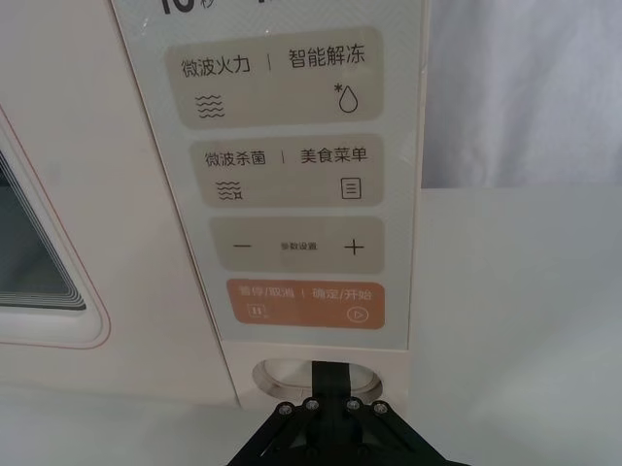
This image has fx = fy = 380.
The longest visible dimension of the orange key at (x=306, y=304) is 0.06 meters.
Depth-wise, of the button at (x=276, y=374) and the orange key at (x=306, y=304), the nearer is the orange key.
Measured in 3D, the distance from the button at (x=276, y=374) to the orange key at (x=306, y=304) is 0.05 meters.
